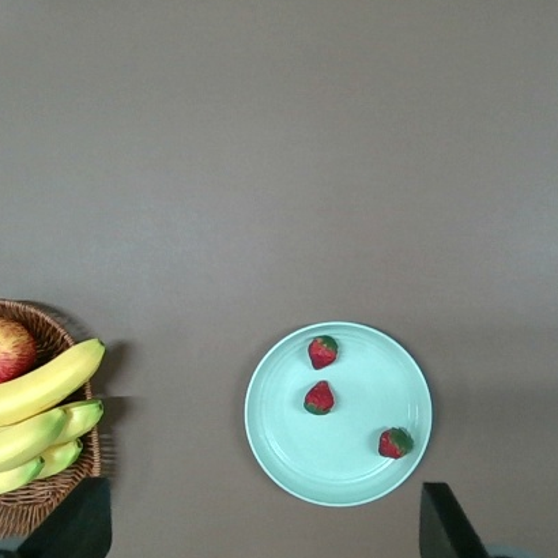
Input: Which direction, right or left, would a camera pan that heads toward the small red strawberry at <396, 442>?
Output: right
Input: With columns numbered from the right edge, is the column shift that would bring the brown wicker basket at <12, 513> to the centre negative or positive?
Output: negative
